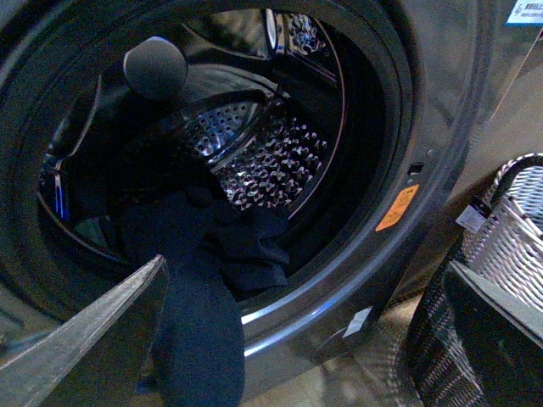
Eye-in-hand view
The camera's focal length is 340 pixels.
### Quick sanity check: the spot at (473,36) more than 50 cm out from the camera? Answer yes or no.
no

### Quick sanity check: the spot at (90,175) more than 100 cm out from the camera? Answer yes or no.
no

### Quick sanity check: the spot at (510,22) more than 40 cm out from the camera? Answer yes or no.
no

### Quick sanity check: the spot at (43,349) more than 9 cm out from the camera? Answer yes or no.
no

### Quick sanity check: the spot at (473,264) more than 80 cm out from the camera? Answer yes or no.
no

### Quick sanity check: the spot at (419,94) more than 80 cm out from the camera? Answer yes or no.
no

